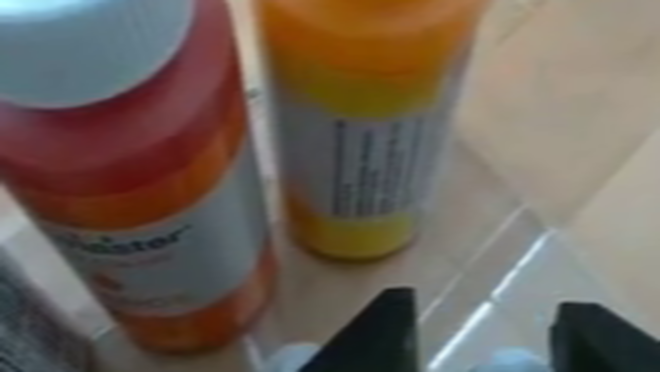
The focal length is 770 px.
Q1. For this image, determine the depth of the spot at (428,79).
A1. around 10.9 centimetres

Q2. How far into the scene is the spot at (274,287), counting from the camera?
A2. around 16.3 centimetres

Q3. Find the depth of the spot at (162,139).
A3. around 9.2 centimetres

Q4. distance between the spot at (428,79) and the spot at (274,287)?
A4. around 7.0 centimetres

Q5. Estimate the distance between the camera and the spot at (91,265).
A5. around 11.7 centimetres

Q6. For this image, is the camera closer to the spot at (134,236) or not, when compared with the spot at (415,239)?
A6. yes

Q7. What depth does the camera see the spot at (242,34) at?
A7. around 19.5 centimetres

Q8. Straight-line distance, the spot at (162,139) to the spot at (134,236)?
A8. around 1.9 centimetres

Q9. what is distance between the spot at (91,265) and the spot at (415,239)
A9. around 7.5 centimetres

